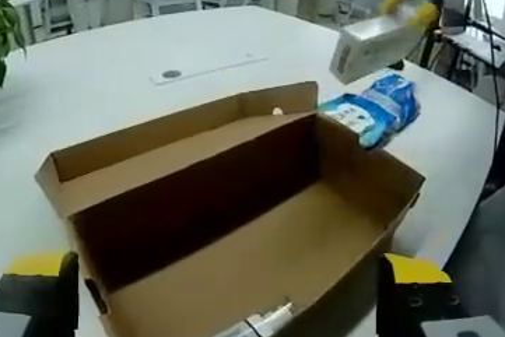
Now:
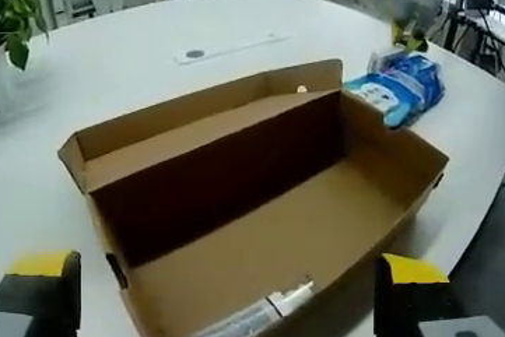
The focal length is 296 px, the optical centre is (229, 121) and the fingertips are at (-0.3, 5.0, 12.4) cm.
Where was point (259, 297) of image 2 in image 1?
[238, 319]
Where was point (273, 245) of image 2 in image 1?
[251, 267]
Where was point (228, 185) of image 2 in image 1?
[205, 208]
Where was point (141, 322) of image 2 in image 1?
out of view
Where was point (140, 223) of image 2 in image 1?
[118, 247]
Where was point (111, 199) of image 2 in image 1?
[88, 223]
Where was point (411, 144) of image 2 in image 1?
[387, 165]
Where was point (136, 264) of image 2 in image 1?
[115, 289]
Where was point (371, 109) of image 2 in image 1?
[346, 131]
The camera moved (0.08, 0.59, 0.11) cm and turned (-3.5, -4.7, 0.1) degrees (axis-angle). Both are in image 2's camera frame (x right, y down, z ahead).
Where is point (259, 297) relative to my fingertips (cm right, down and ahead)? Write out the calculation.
Same point in image 1: (238, 319)
Lens distortion: too large to triangulate
Depth by eye: about 22.1 cm
Right of the camera: about 2.6 cm
Down from the camera: about 15.1 cm
From the fingertips = (right, down, depth) - fingertips = (2.6, 15.1, 22.1) - (-0.3, 5.0, 12.4) = (2.9, 10.1, 9.7) cm
Between the fingers? no
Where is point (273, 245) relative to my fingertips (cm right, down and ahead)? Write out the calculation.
Same point in image 1: (251, 267)
Lens distortion: too large to triangulate
Depth by eye: about 26.4 cm
Right of the camera: about 4.2 cm
Down from the camera: about 11.9 cm
From the fingertips = (right, down, depth) - fingertips = (4.2, 11.9, 26.4) - (-0.3, 5.0, 12.4) = (4.5, 6.9, 14.0) cm
Between the fingers? no
